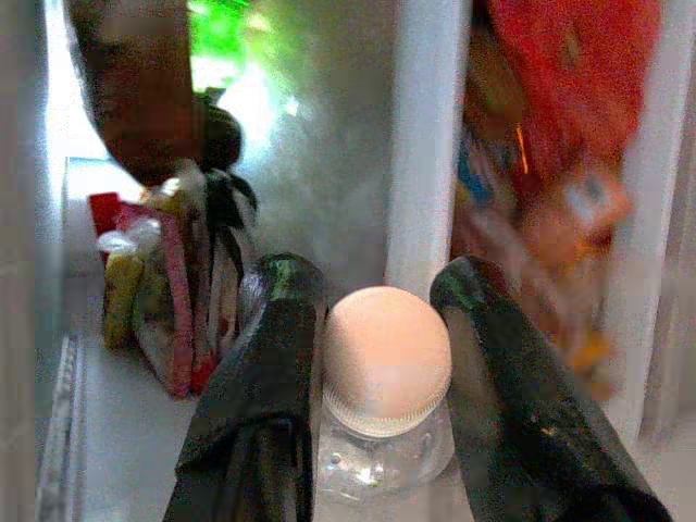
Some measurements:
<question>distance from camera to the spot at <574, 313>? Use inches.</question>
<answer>12.1 in</answer>
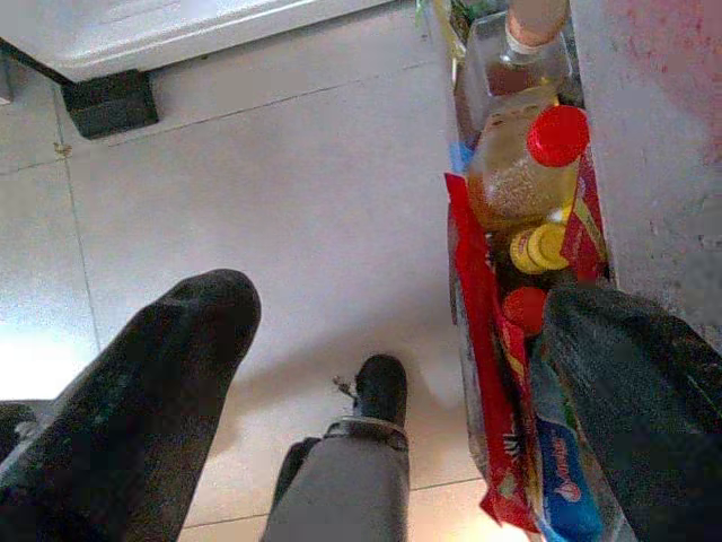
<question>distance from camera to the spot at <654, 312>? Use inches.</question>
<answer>3.1 in</answer>
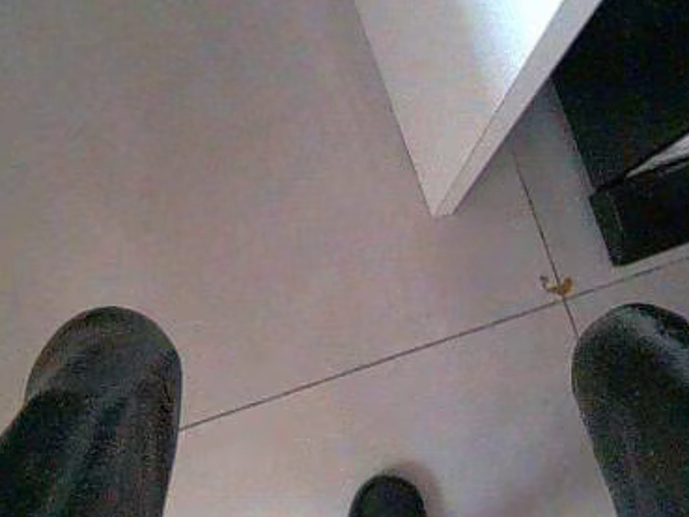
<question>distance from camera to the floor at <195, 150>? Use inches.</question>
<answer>26.7 in</answer>
